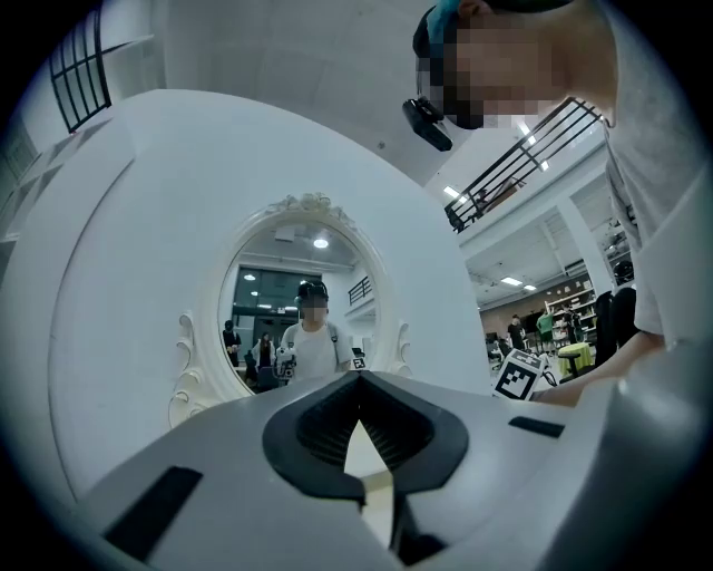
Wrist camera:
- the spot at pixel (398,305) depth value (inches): 22
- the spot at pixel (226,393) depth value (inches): 11
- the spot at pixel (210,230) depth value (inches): 15
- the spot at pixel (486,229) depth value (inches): 91
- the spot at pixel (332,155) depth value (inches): 29
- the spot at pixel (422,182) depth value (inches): 156
